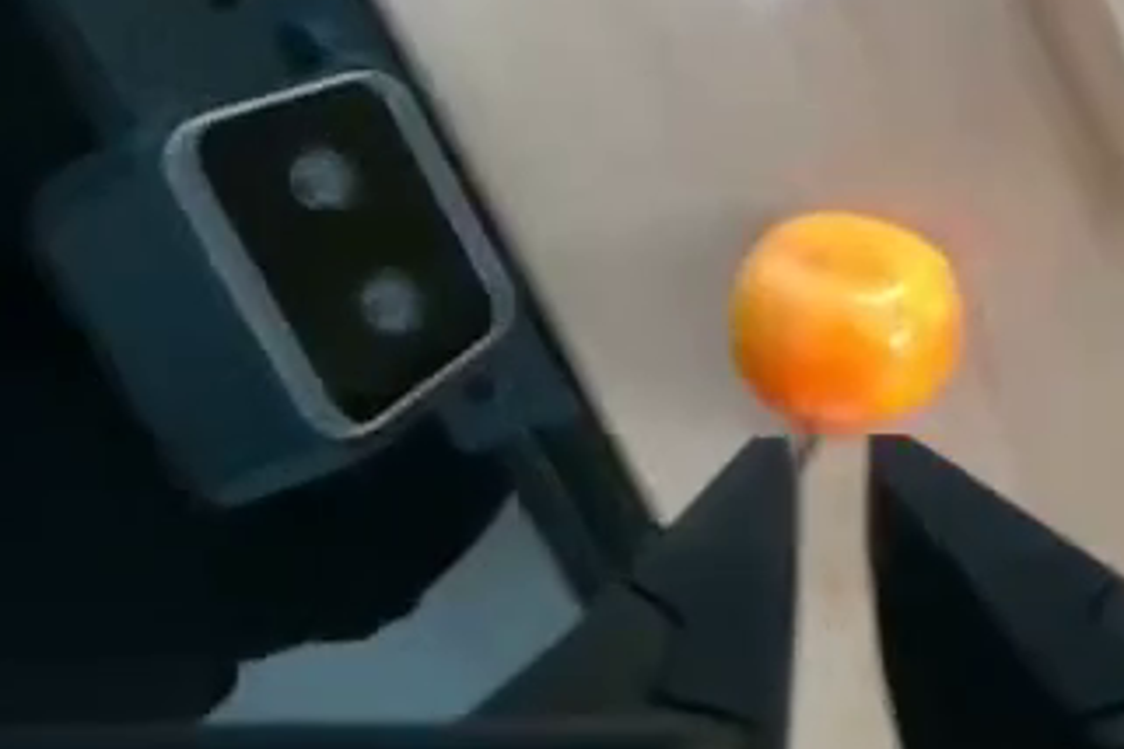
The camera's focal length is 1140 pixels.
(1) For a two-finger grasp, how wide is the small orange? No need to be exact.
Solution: 1 inch
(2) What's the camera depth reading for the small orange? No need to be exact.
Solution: 6 inches
